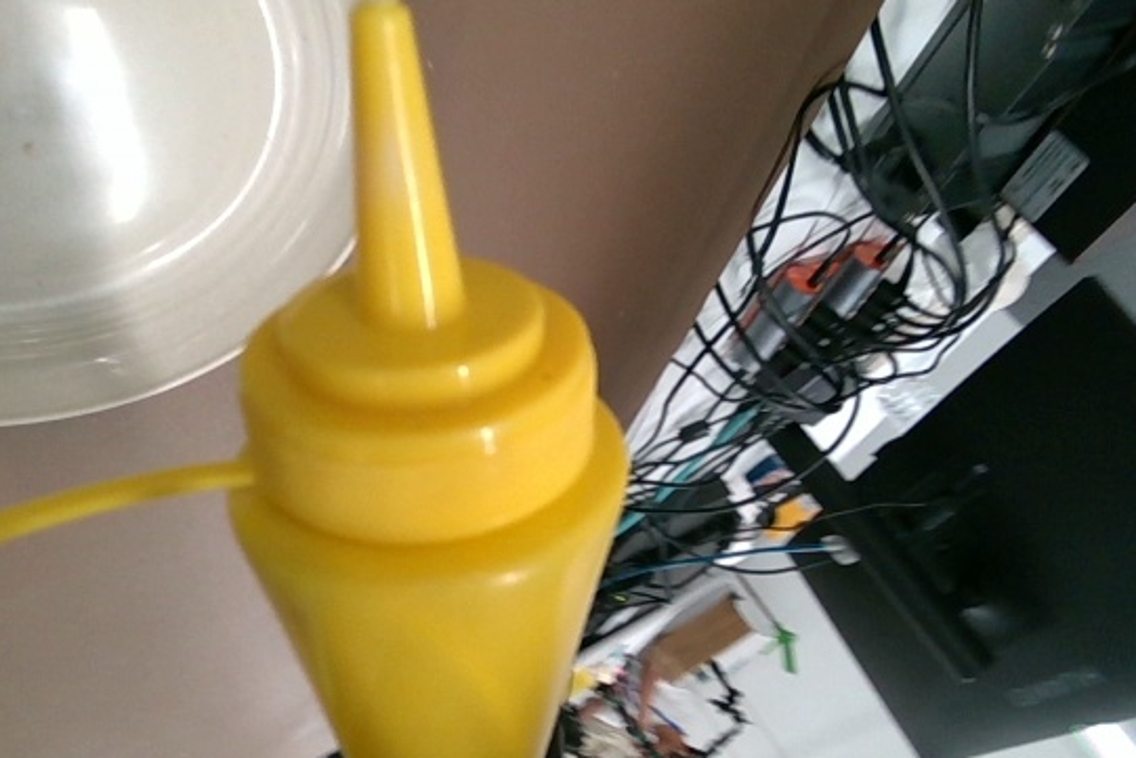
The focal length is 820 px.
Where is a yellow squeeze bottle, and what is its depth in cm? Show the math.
Position in the image: (431, 507)
Edges: (249, 443), (609, 532)
Size in the image = √((609 - 249)² + (532 - 443)²) = 371 px
Real size ≈ 3.6 cm
Depth = focal length · real size / size in the image = 820 · 3.6 / 371 = 8.0 cm
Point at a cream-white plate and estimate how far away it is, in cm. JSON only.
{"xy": [108, 154], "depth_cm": 23.5}
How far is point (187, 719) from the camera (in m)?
0.696
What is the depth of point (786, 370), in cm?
69.9
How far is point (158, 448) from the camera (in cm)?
36.9
